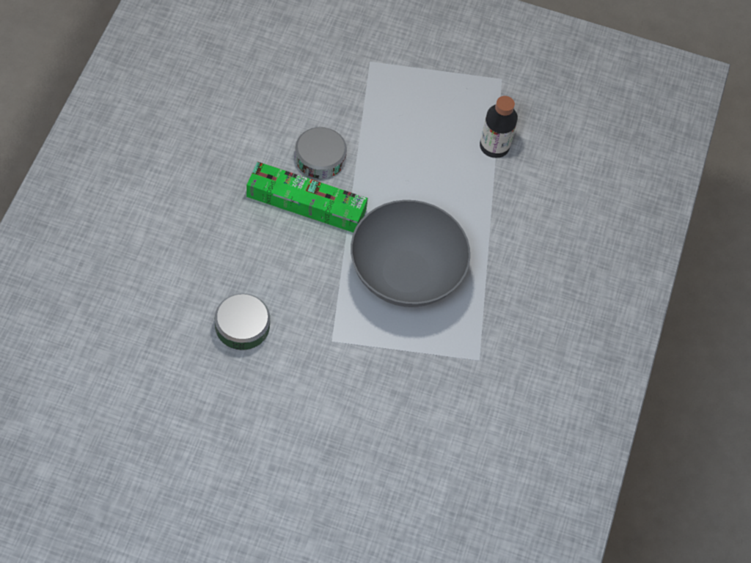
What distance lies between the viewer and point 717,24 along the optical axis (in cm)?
368.1

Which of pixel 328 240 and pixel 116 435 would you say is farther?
pixel 328 240

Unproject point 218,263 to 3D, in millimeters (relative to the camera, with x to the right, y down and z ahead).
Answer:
(-250, -29, 2347)

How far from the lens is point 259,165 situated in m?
2.397

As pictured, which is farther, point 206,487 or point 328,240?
point 328,240

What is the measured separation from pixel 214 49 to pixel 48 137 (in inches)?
12.97

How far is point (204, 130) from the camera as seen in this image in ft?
8.102

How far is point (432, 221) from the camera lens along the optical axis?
2.365 m

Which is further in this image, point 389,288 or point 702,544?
point 702,544

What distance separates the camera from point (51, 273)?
2.316 metres

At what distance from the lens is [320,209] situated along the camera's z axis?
2366 mm

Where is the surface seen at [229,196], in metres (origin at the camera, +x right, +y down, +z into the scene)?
(-0.239, -0.139, 2.410)

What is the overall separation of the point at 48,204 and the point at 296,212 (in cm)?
39.8

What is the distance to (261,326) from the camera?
2259mm

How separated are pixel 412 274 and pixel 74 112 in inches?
24.92

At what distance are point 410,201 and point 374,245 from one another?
9.1cm

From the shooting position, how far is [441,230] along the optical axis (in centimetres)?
236.3
